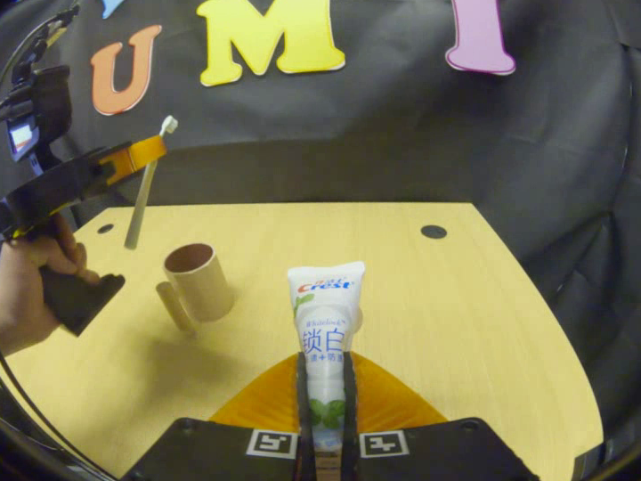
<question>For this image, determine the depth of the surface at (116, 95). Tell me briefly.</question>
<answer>Looks like 553 mm.</answer>
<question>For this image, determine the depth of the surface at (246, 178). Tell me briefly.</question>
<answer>Looks like 651 mm.</answer>
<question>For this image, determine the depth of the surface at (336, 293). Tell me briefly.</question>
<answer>Looks like 159 mm.</answer>
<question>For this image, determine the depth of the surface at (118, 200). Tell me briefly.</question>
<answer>Looks like 743 mm.</answer>
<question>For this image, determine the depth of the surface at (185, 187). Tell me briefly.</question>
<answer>Looks like 681 mm.</answer>
